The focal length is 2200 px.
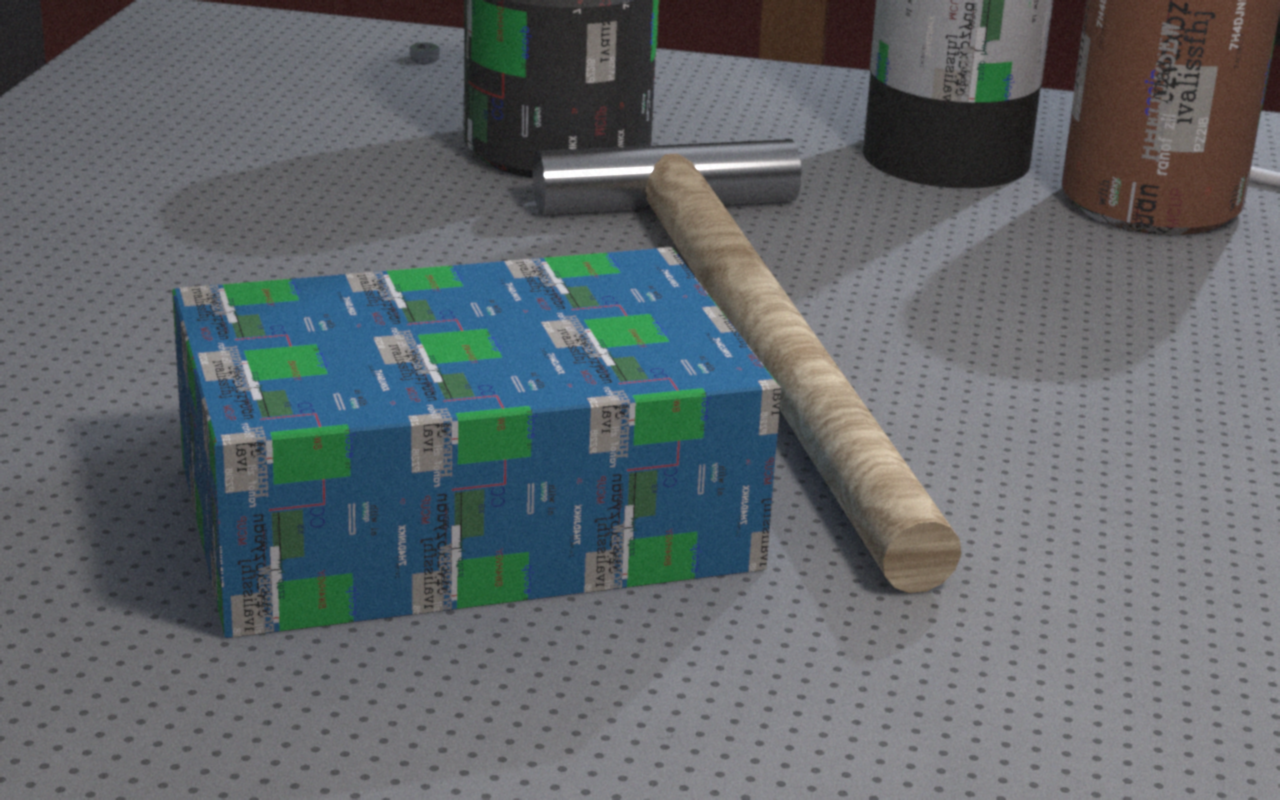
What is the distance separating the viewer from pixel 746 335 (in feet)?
2.57

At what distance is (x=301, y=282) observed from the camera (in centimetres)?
69.4

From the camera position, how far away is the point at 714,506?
656 mm

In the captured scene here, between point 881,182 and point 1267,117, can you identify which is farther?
point 1267,117

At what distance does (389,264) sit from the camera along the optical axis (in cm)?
86.6

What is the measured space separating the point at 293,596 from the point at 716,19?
2.98 m

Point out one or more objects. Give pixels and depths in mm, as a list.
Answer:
- box (468, 437): 621 mm
- nut (424, 53): 1081 mm

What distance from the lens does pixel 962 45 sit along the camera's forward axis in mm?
935

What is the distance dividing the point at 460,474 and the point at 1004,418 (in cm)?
23.1

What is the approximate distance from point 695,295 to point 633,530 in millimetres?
88

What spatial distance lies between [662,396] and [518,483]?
0.05m

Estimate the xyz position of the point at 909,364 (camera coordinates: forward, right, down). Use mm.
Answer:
(806, 99, -13)

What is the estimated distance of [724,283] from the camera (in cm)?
81.4

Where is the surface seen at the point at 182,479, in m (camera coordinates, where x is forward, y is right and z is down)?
(0.708, -0.147, 0.026)

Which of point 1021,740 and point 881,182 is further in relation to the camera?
point 881,182

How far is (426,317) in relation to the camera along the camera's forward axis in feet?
2.21

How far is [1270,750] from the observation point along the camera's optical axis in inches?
23.66

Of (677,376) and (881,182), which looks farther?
(881,182)
